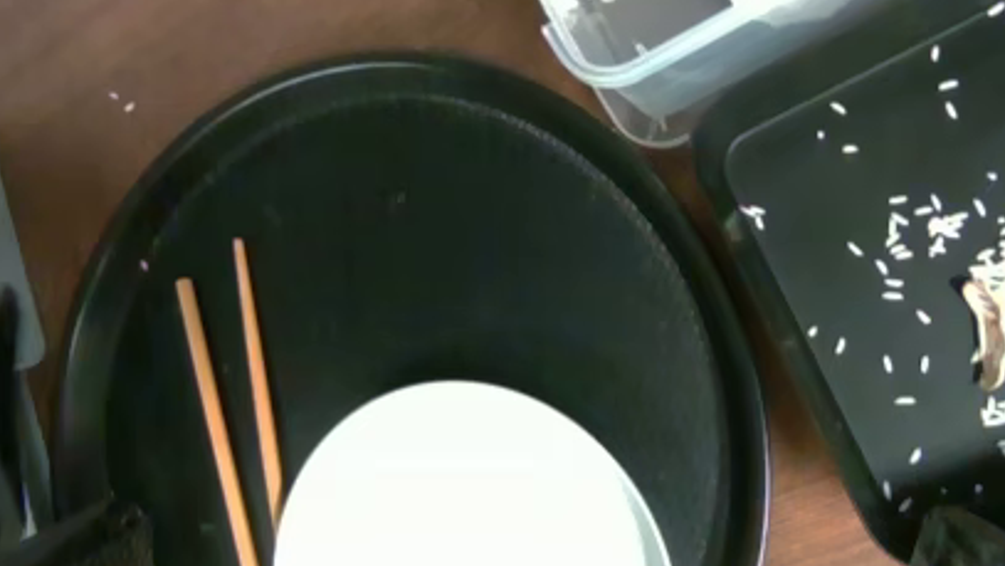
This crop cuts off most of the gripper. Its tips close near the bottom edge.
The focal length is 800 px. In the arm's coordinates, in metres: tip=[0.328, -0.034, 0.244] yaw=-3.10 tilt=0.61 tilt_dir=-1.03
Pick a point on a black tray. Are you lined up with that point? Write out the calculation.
Black tray: pixel (475, 250)
Where the gripper would land if it went straight down: (719, 391)
Gap right in the image ≈ -0.108 m
Gap up in the image ≈ 0.061 m
Image right, in the arm's axes = (cos(yaw), sin(yaw)) = (cos(-3.10), sin(-3.10)) = (-0.999, -0.042)
Image up, in the arm's axes = (-sin(yaw), cos(yaw)) = (0.042, -0.999)
Move = gap right * image right + gap up * image up = -0.108 * (-0.999, -0.042) + 0.061 * (0.042, -0.999) = (0.110, -0.056) m
New position = tip + move = (0.328, -0.034) + (0.110, -0.056) = (0.438, -0.090) m
Length of the move = sqrt(0.110^2 + (-0.056)^2) = 0.123 m
Lined up (within 0.02 m)? 0.123 >= 0.02, so no
